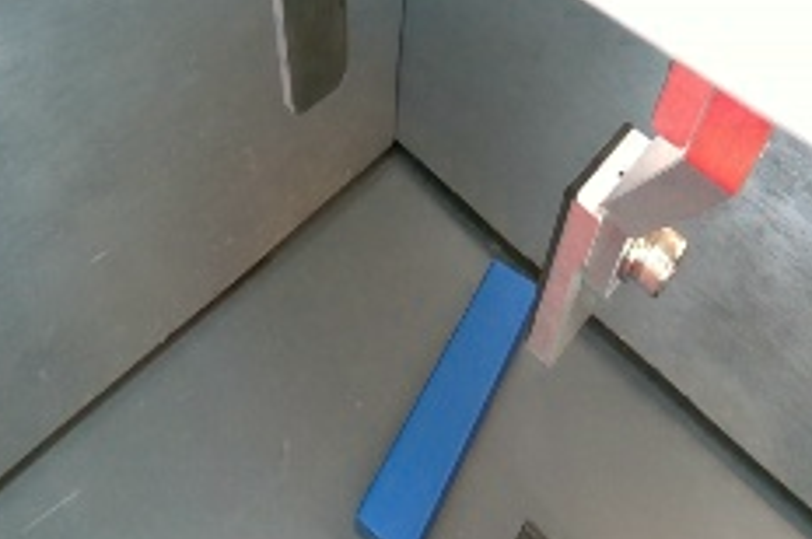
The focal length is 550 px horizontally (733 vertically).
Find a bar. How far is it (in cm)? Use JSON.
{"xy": [446, 414], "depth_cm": 29.2}
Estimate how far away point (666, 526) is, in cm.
28.6
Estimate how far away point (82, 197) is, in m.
0.301
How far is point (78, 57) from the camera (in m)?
0.298
